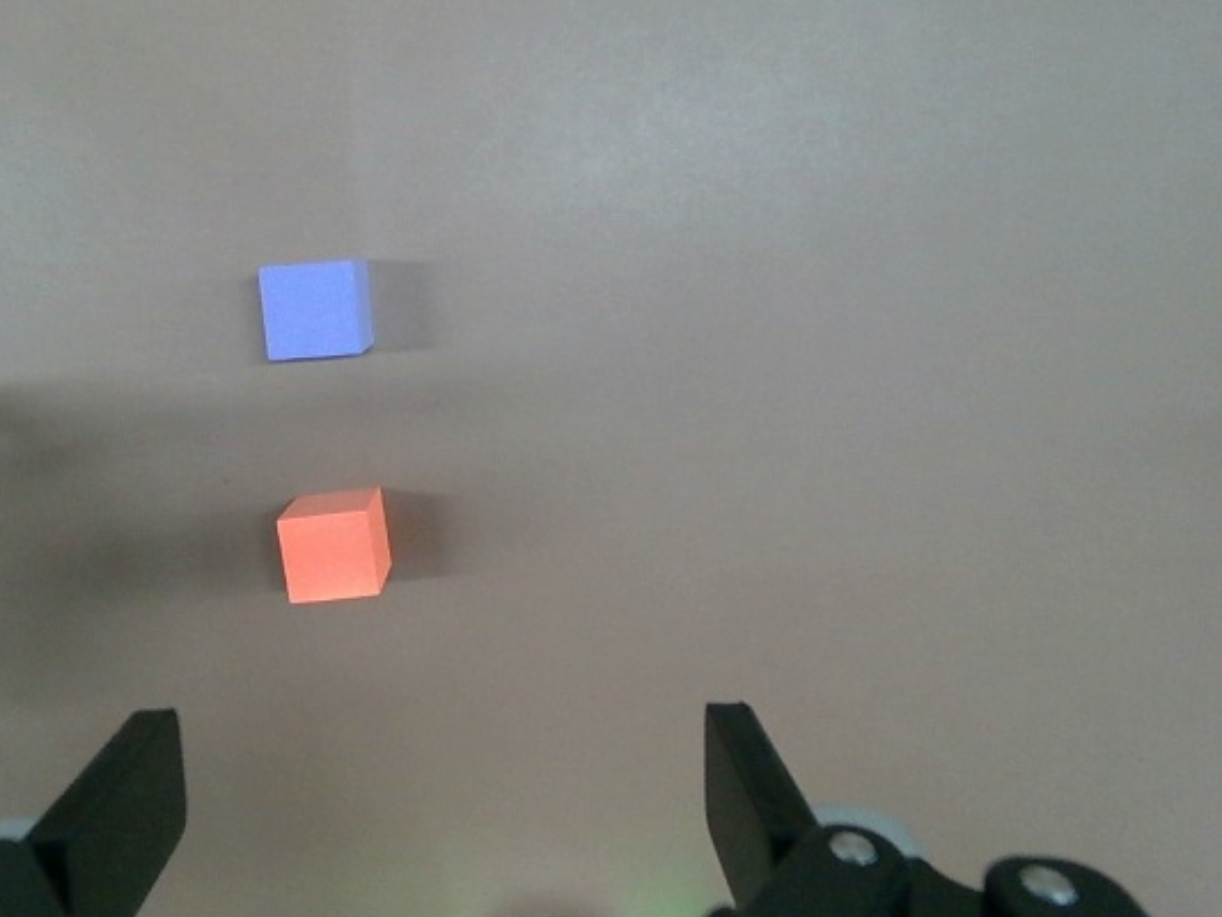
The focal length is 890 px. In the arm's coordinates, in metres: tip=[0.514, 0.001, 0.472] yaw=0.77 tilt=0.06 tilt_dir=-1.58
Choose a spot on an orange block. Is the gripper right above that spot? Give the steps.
Orange block: at (331, 533)
Where the gripper would land: (509, 377)
Error right in the image ~ -0.118 m
Error up in the image ~ -0.096 m
Image right, in the arm's axes = (cos(yaw), sin(yaw)) = (cos(0.77), sin(0.77)) = (0.718, 0.696)
Image up, in the arm's axes = (-sin(yaw), cos(yaw)) = (-0.696, 0.718)
Move = error right * image right + error up * image up = -0.118 * (0.718, 0.696) + (-0.096) * (-0.696, 0.718) = (-0.018, -0.151) m
New position = tip + move = (0.514, 0.001) + (-0.018, -0.151) = (0.496, -0.150) m
Length of the move = sqrt((-0.018)**2 + (-0.151)**2) = 0.152 m
Lined up (within 0.02 m)? 0.152 >= 0.02, so no
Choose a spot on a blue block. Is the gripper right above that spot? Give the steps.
Blue block: at (317, 303)
Where the gripper would land: (509, 377)
Error right in the image ~ -0.120 m
Error up in the image ~ 0.056 m
Image right, in the arm's axes = (cos(yaw), sin(yaw)) = (cos(0.77), sin(0.77)) = (0.718, 0.696)
Image up, in the arm's axes = (-sin(yaw), cos(yaw)) = (-0.696, 0.718)
Move = error right * image right + error up * image up = -0.120 * (0.718, 0.696) + 0.056 * (-0.696, 0.718) = (-0.125, -0.043) m
New position = tip + move = (0.514, 0.001) + (-0.125, -0.043) = (0.389, -0.042) m
Length of the move = sqrt((-0.125)**2 + (-0.043)**2) = 0.132 m
Lined up (within 0.02 m)? 0.132 >= 0.02, so no
